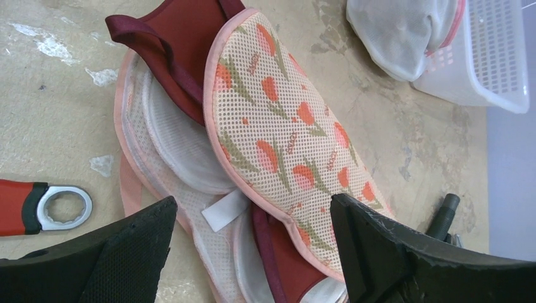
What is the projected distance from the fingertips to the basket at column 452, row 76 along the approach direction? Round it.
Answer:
10 in.
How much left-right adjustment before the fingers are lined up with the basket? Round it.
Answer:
Right 11 in.
